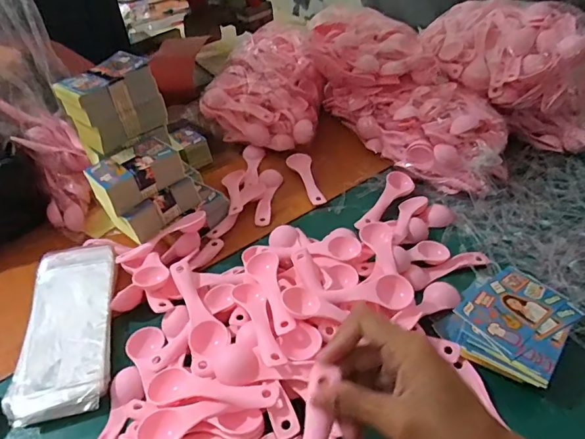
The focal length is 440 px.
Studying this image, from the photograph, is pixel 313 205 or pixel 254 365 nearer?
pixel 254 365

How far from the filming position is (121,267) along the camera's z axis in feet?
1.64

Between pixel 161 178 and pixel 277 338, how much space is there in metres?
0.23

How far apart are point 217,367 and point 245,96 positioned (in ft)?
1.43

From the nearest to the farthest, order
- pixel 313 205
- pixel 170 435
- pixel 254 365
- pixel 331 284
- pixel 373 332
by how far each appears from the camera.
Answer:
pixel 373 332, pixel 170 435, pixel 254 365, pixel 331 284, pixel 313 205

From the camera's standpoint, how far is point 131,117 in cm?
52.6

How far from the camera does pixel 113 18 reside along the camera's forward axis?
2.754ft

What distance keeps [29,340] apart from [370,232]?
37.0 cm

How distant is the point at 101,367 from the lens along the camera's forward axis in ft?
1.33

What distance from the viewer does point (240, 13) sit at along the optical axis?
0.95m

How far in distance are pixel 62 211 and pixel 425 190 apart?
1.585 ft

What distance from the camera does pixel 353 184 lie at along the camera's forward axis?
63.0cm

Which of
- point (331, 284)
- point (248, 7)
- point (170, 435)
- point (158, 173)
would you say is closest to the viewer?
point (170, 435)

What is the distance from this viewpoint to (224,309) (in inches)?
17.26

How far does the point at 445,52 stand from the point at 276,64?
0.27 metres

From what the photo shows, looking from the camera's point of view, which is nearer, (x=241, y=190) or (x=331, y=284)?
(x=331, y=284)

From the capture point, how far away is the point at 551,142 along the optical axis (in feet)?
2.07

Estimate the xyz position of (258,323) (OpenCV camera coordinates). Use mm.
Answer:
(-31, 95, 401)

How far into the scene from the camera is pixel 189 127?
2.237 ft

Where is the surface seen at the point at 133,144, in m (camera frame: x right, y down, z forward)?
(-0.192, -0.090, 0.531)

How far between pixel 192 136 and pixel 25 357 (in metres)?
0.37

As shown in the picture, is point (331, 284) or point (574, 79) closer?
point (331, 284)

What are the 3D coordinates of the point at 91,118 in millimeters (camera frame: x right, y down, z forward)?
(-222, -111, 485)
